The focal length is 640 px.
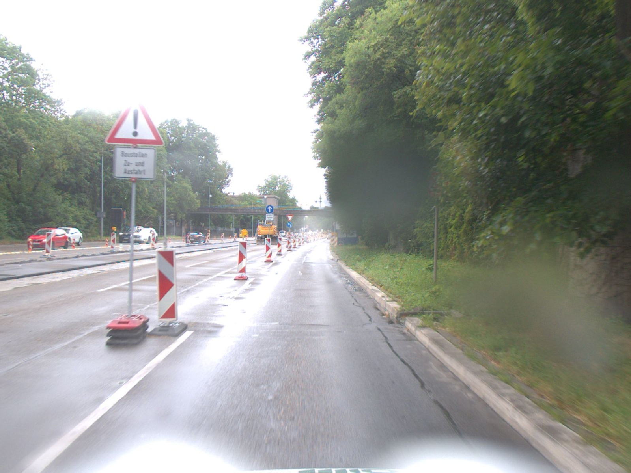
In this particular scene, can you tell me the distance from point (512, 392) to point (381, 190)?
91.1 ft

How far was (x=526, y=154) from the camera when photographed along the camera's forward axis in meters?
8.26

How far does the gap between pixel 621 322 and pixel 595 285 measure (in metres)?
1.49

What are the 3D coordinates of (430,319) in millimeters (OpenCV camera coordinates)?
(1826, 1268, 10148)

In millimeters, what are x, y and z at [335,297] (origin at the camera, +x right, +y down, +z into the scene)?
(492, 1421, 15617)

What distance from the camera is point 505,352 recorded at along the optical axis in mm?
7284

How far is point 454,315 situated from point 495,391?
12.4 ft

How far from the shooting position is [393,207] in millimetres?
33457

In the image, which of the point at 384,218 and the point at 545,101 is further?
the point at 384,218

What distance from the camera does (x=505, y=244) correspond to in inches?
314

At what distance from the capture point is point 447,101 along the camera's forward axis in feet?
27.3

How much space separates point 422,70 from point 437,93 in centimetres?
137

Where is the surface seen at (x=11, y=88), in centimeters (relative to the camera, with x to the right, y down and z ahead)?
(-2555, -1186, 5339)

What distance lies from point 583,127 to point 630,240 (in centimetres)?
270

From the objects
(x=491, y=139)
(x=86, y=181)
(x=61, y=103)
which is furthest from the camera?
(x=86, y=181)

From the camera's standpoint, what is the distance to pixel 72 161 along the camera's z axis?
6485 cm

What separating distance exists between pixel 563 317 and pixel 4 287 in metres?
14.4

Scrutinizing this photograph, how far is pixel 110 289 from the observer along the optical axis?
16299 mm

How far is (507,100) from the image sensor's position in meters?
7.01

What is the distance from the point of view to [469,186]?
830 centimetres

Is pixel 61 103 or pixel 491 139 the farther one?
pixel 61 103

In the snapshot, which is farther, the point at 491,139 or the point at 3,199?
the point at 3,199

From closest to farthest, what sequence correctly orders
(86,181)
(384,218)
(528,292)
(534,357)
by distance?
(534,357)
(528,292)
(384,218)
(86,181)
